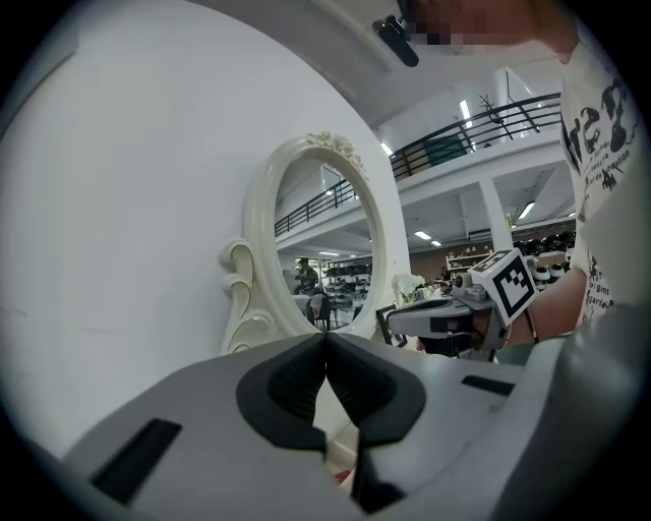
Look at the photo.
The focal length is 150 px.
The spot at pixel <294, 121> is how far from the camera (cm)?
42.2 centimeters.
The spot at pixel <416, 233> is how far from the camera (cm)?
444.4 centimeters.
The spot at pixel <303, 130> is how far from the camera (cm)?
44.6 centimeters.
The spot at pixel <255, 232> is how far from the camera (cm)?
27.0 centimeters.
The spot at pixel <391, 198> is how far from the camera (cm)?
83.3 centimeters.
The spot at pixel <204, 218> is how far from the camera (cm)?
25.8 centimeters.
